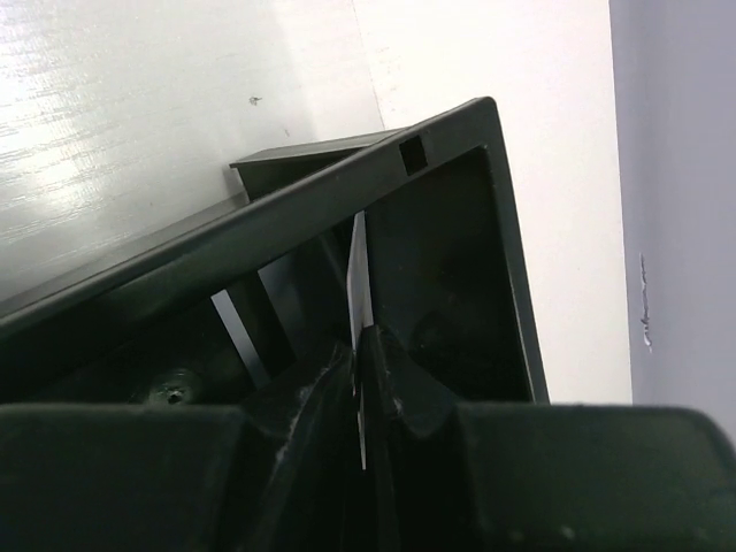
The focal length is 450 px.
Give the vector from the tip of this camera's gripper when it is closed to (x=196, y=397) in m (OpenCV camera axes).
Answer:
(-0.055, 0.024, 0.004)

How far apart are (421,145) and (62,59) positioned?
9.8 centimetres

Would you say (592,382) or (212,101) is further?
(592,382)

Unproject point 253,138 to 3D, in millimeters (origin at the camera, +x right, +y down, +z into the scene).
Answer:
(-38, -46, 154)

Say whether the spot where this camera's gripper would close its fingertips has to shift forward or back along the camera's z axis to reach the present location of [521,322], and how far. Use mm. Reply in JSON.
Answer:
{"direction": "back", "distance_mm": 24}

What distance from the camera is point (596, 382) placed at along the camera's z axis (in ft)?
1.23

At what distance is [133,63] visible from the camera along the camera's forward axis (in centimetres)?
12.8

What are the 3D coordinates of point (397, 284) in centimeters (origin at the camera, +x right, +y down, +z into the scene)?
(1.0, 0.4, 14.6)

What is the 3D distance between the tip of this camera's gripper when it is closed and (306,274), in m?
0.03

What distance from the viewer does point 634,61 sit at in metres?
0.34

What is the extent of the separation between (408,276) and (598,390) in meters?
0.32

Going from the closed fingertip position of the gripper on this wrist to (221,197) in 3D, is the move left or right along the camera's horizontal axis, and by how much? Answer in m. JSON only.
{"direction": "left", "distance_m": 0.045}

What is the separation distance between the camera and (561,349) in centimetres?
32.4

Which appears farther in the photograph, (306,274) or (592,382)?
(592,382)

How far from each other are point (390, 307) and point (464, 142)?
0.07 metres

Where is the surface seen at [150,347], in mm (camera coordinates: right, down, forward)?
(-69, 24, 144)

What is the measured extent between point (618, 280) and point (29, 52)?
0.40 m

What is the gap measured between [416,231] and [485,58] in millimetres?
148

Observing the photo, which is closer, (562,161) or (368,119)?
(368,119)

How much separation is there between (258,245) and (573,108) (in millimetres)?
284

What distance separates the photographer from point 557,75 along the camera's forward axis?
0.28 m

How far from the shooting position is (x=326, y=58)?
0.17 m

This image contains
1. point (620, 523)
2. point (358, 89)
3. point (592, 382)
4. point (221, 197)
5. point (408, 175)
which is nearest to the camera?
point (620, 523)

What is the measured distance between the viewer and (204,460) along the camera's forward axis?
0.101ft

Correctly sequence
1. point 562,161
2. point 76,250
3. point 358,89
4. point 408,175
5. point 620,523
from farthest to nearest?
point 562,161 > point 358,89 > point 76,250 > point 408,175 > point 620,523

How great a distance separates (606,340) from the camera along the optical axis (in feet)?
1.23

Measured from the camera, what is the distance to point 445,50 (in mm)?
210
